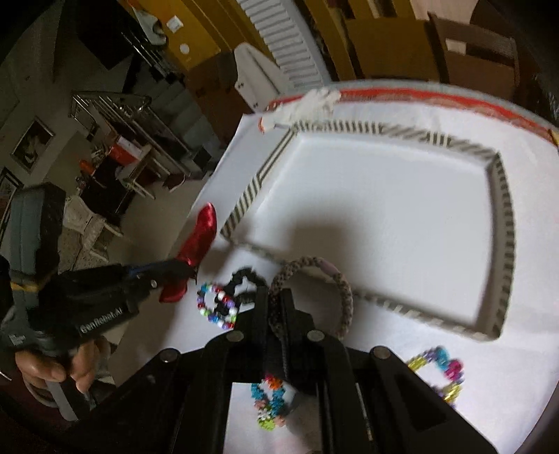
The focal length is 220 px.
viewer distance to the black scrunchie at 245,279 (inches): 10.4
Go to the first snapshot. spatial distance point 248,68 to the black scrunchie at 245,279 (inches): 35.8
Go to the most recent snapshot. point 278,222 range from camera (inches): 11.1
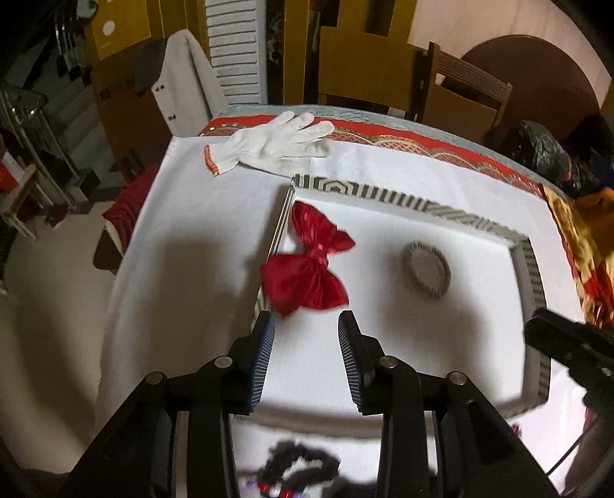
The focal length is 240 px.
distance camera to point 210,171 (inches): 11.0
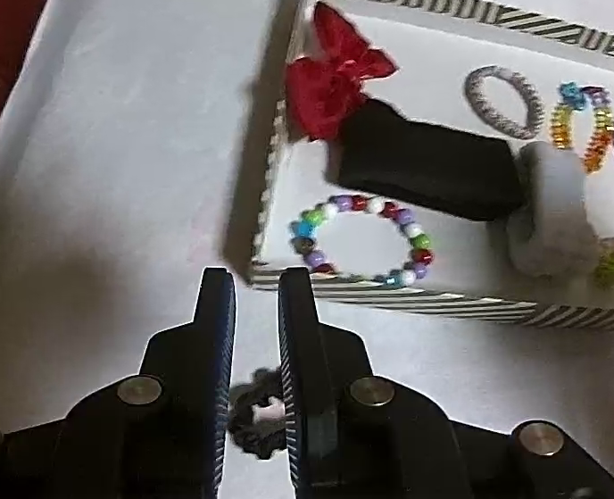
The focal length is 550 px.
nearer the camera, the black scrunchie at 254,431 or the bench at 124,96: black scrunchie
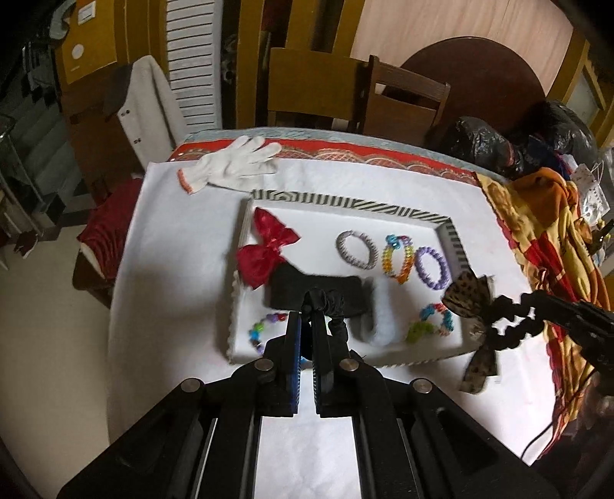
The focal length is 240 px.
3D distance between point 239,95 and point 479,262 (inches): 38.6
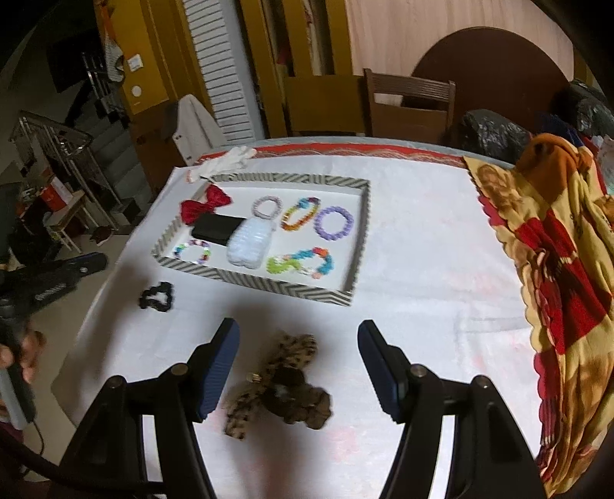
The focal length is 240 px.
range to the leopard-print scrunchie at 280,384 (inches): 8.7
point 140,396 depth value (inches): 2.4
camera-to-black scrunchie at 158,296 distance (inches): 13.0
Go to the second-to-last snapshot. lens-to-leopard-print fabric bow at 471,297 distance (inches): 7.5
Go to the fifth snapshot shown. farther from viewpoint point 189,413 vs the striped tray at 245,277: striped tray at 245,277
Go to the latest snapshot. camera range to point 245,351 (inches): 10.5
